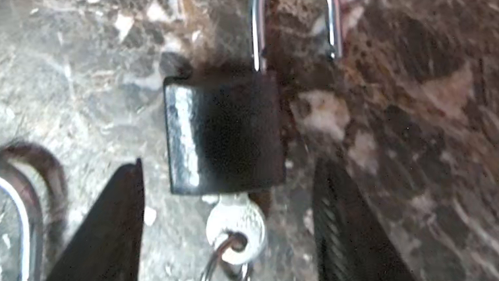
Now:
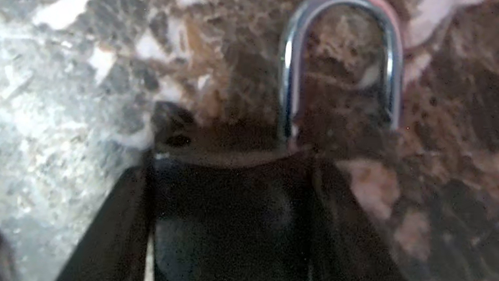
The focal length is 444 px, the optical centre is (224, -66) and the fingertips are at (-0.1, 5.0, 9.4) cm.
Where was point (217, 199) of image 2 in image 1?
[212, 110]
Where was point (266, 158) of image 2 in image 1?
[245, 81]
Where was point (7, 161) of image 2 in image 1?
[59, 101]
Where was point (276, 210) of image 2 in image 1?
[256, 117]
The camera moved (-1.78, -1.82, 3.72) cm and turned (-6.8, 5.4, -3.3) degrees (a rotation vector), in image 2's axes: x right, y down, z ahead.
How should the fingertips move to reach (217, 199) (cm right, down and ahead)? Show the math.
In image 1: (212, 110)
Lens distortion: small
With the camera's turn undone = (212, 110) rotated by (6.8, -5.4, 3.3) degrees = (163, 50)
Parallax in y = 50 − 199 = -149 px
Pixels from centre = 50 − (-66) = 116 px
Depth = (focal length × move down − pixels from centre × move ahead) ÷ parallax = (444 × (-1.82) − 116 × 3.72) ÷ (-149) = (-808.08 − 431.52) ÷ (-149) = -1239.6 ÷ (-149) = 8.3 cm
Right of the camera ≈ -0.1 cm
Down from the camera ≈ 4.6 cm
From the fingertips = (right, down, depth) − fingertips = (-0.1, 4.6, 8.3) − (-0.1, 5.0, 9.4) = (0.0, -0.4, -1.1) cm
Would the fingertips close on that exact spot? yes
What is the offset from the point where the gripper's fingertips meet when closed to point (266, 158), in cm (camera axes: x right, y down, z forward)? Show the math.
In image 1: (245, 81)
Lens distortion: small
With the camera's turn undone = (245, 81) rotated by (6.8, -5.4, 3.3) degrees = (196, 24)
Parallax in y = 24 − 158 = -134 px
Pixels from centre = 24 − (-66) = 90 px
Depth = (focal length × move down − pixels from centre × move ahead) ÷ parallax = (444 × (-1.82) − 90 × 3.72) ÷ (-134) = (-808.08 − 334.8) ÷ (-134) = -1142.88 ÷ (-134) = 8.5 cm
Right of the camera ≈ 0.8 cm
Down from the camera ≈ 4.0 cm
From the fingertips = (right, down, depth) − fingertips = (0.8, 4.0, 8.5) − (-0.1, 5.0, 9.4) = (0.9, -1.0, -0.9) cm
Would the fingertips close on that exact spot? maybe
